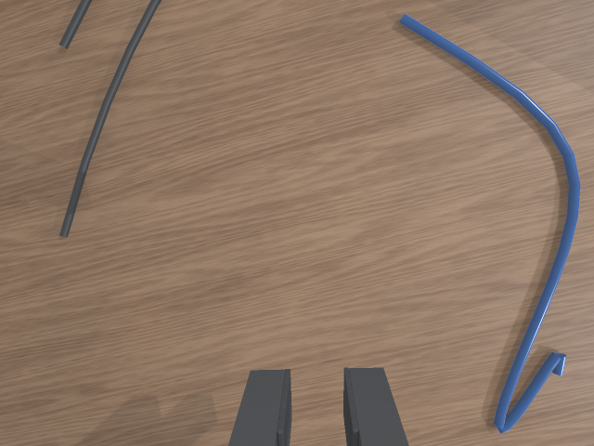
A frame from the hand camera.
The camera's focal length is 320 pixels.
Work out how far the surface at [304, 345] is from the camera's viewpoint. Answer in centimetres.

About 20.2 cm

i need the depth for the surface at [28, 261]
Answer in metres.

About 0.225 m

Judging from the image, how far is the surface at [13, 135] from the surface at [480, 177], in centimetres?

About 29.8 cm

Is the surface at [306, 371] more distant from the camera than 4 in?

Yes

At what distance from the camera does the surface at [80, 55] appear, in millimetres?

About 214 mm

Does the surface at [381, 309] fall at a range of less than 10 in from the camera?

Yes

